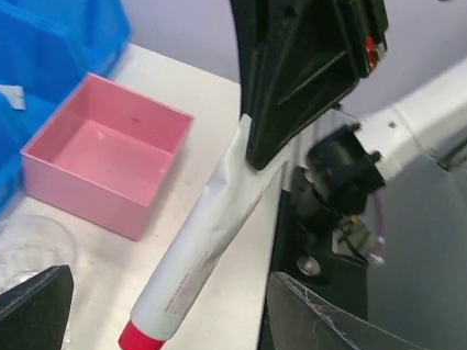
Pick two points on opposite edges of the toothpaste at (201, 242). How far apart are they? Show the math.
Real size ≈ 2.8 cm
Opposite edges: (179, 230), (221, 254)
Apparent size = sqrt((221 - 179)^2 + (254 - 230)^2) = 48 px
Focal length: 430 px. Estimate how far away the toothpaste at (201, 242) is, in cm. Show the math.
Distance from the camera = focal length * real size / apparent size = 430 * 2.8 / 48 = 25.1 cm
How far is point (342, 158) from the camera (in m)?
0.486
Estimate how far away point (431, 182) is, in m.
0.742
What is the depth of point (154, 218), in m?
0.547
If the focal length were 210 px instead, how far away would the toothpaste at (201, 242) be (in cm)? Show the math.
Distance from the camera = focal length * real size / apparent size = 210 * 2.8 / 48 = 12.2 cm
